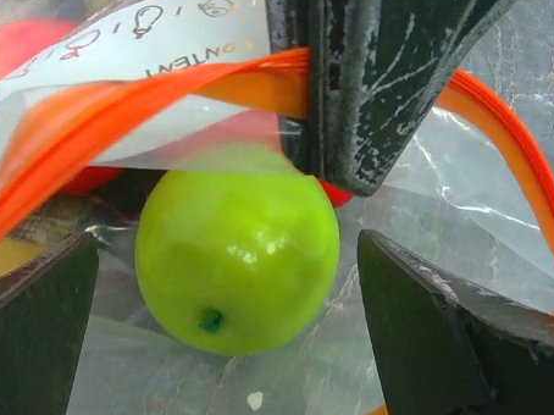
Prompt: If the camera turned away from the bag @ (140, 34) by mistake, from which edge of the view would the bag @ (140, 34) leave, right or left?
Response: left

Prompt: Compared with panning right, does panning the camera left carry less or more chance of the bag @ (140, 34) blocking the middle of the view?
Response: more

